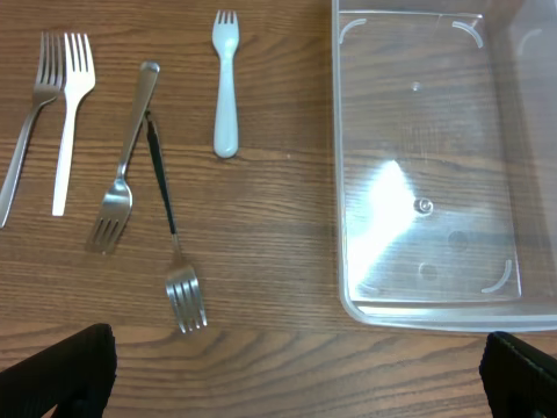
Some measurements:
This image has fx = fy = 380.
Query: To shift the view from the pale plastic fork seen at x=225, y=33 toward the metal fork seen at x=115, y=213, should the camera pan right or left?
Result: Left.
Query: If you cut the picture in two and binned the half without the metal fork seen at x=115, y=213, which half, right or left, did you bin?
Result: Right.
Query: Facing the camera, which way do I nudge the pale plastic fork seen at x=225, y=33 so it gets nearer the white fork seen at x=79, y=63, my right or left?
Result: Right.
